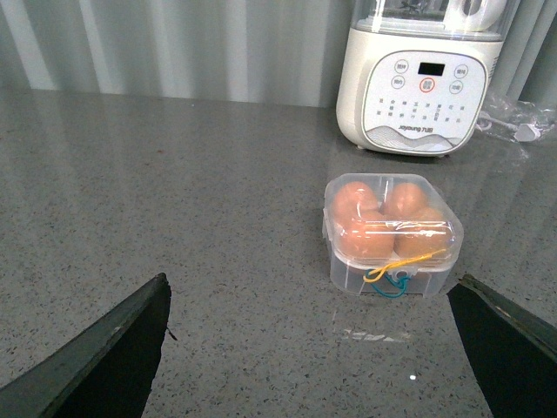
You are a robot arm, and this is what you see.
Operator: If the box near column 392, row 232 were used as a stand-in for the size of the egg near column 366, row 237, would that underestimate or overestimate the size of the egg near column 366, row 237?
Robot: overestimate
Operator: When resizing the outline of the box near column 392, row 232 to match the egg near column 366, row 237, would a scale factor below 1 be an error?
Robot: no
